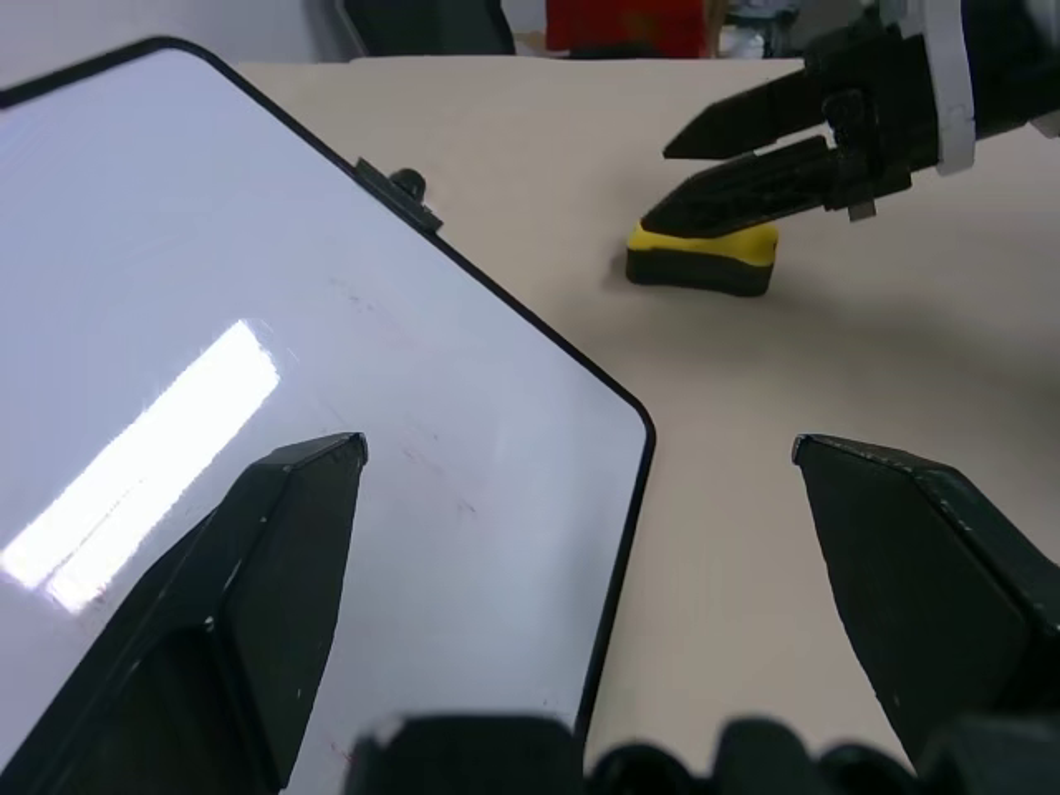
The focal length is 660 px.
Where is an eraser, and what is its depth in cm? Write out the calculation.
Position in the image: (701, 255)
Opposite edges: (626, 258), (774, 260)
Size in the image = sqrt((774 - 626)^2 + (260 - 258)^2) = 148 px
True size: about 6.9 cm
Distance = focal length * true size / size in the image = 660 * 6.9 / 148 = 30.8 cm
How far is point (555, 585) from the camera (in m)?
0.20
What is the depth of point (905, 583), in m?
0.07
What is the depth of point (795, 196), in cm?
24.8
